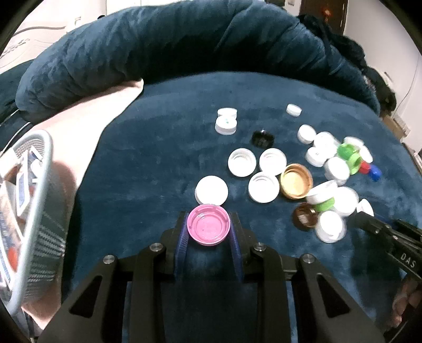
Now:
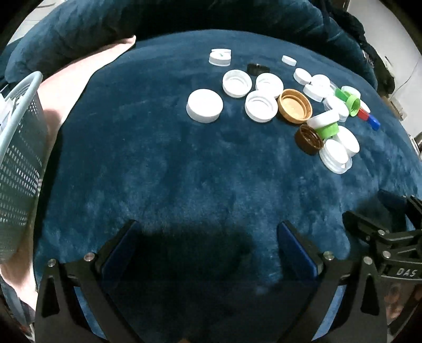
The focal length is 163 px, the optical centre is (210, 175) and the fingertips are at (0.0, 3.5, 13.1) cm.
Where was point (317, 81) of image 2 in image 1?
[321, 140]
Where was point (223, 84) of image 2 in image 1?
[228, 163]
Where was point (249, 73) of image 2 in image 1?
[253, 146]
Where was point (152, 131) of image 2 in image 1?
[165, 217]
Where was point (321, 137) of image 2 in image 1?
[318, 211]
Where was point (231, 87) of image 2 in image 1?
[236, 168]
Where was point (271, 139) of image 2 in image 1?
[270, 222]
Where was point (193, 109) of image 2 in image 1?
[201, 200]
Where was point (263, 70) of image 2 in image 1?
[267, 141]
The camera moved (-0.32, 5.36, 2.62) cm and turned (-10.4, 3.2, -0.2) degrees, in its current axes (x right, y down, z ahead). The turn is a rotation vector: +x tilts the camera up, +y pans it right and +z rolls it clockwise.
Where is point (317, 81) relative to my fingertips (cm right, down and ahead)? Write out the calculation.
Match in image 1: (321, 140)
Lens distortion: too large to triangulate
Depth by eye ≈ 18.0 cm
Right of the camera ≈ 16.8 cm
Down from the camera ≈ -14.7 cm
From the fingertips = (right, down, depth) - fingertips = (16.8, -14.7, 18.0) - (0.0, 3.5, 13.1) = (16.8, -18.2, 4.9) cm
Between the fingers? no
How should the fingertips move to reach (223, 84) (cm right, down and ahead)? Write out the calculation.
Match in image 1: (228, 163)
Lens distortion: too large to triangulate
Depth by eye ≈ 15.4 cm
Right of the camera ≈ 1.4 cm
Down from the camera ≈ -9.6 cm
From the fingertips = (right, down, depth) - fingertips = (1.4, -9.6, 15.4) - (0.0, 3.5, 13.1) = (1.4, -13.1, 2.3) cm
Between the fingers? no
